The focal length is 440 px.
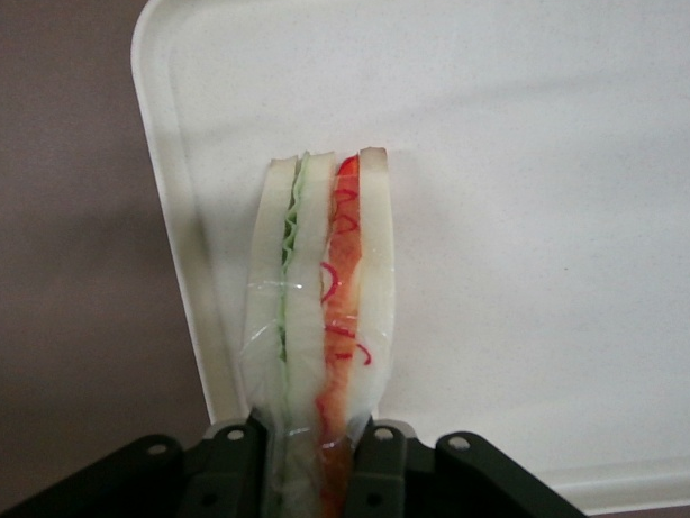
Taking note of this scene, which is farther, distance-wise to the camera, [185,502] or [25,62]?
[25,62]

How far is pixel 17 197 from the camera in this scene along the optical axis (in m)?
0.199

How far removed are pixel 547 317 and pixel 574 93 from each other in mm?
102

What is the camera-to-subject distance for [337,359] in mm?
127

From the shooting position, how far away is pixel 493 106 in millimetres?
185

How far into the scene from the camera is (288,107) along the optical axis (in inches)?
7.34

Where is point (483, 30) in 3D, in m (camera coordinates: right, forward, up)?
(0.057, 0.178, 0.094)

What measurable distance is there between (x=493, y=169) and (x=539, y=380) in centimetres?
10.8

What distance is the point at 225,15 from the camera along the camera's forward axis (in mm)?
177

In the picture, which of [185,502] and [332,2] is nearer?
[185,502]

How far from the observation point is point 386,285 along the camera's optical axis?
0.138 m

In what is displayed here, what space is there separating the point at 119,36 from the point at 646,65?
22.1 centimetres

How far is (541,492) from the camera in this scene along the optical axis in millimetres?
93

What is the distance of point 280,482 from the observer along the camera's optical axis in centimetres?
11.3

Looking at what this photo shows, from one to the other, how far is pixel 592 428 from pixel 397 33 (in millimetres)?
215

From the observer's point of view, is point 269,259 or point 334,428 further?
point 269,259

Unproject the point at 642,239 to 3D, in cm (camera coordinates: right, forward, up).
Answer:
(13.8, 19.9, 0.9)
